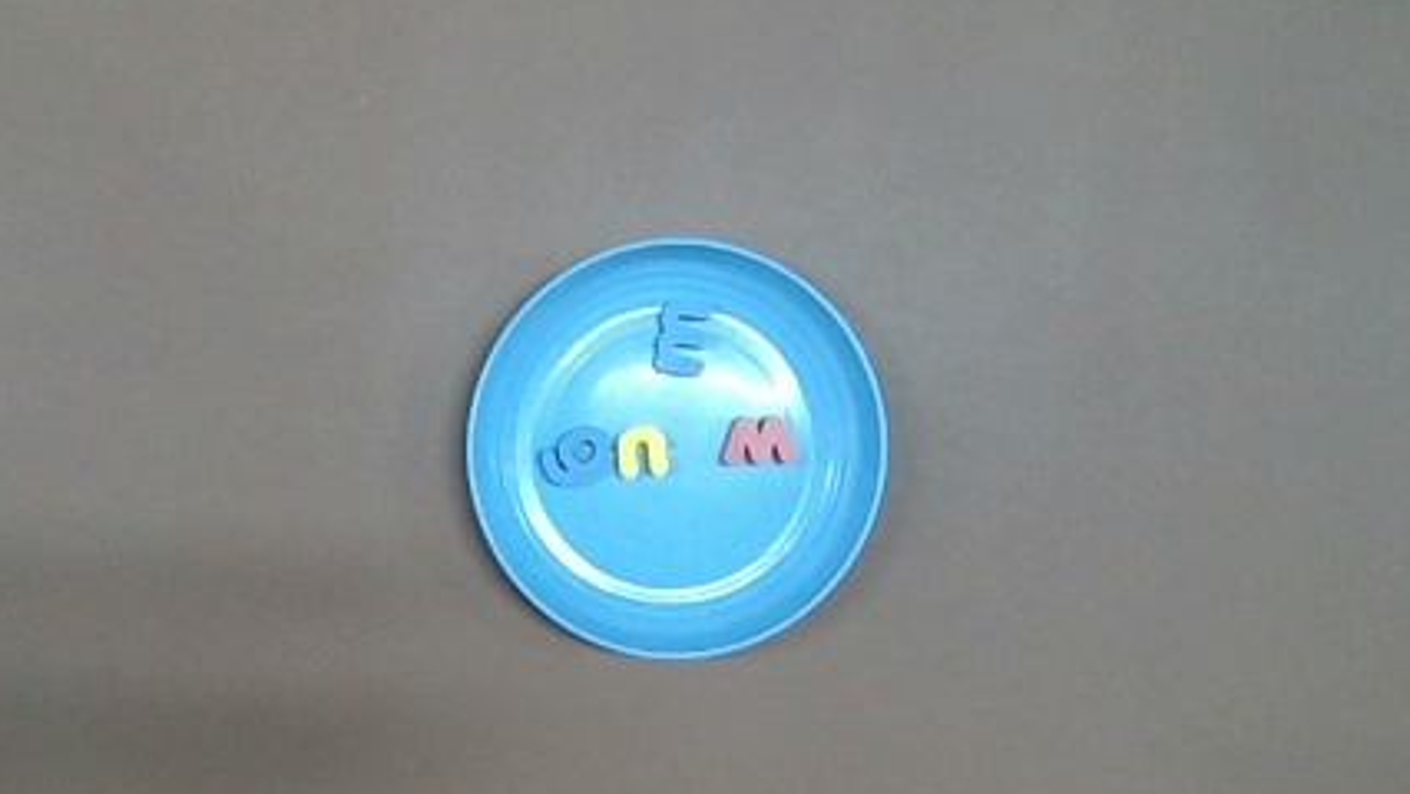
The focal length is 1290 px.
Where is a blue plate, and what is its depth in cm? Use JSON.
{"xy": [676, 425], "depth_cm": 62.0}
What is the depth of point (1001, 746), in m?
0.63
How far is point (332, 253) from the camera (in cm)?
62.0
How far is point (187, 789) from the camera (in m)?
0.63
